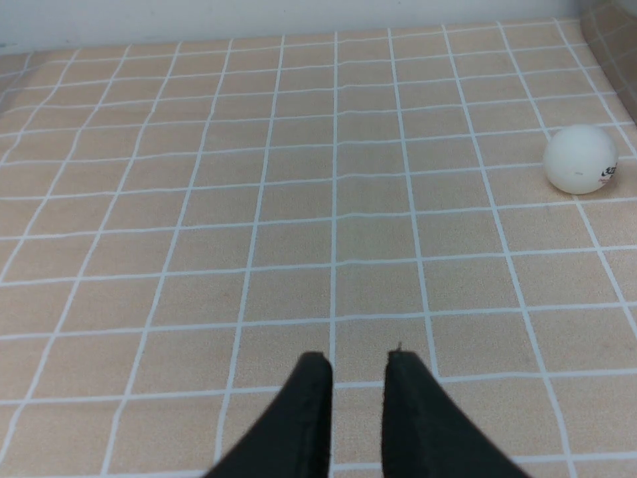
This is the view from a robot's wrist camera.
**Question:** If you stretched a string from pixel (430, 274) straight to pixel (272, 155), how long would it be? (Unit: inches)
**Answer:** Going straight from pixel (430, 274) to pixel (272, 155) covers 6.1 in.

**Question:** Tell me which of pixel (272, 155) and pixel (430, 274) sits nearer to the lens.
**Answer:** In the comparison between pixel (272, 155) and pixel (430, 274), the closer to the camera is pixel (430, 274).

**Question:** am i right that pixel (455, 57) is further from camera than pixel (267, 257)
**Answer:** yes

**Question:** When you look at this photo, can you tell me which of the two, pixel (74, 49) or pixel (73, 323), is positioned farther away from the camera that took it?
**Answer:** Of pixel (74, 49) and pixel (73, 323), the one farther from the camera is pixel (74, 49).

**Question:** Straight-line distance, pixel (73, 323) to pixel (74, 49)? (Unit: inches)
**Answer:** The real-world distance between pixel (73, 323) and pixel (74, 49) is approximately 13.9 in.

**Question:** How far is pixel (450, 208) from where the picture was taken? (Unit: inches)
**Answer:** Pixel (450, 208) is at a depth of 14.0 in.

**Question:** Calculate the distance from pixel (455, 57) to pixel (450, 208). (Unit: inches)
**Answer:** As the crow flies, pixel (455, 57) to pixel (450, 208) is 7.6 in.

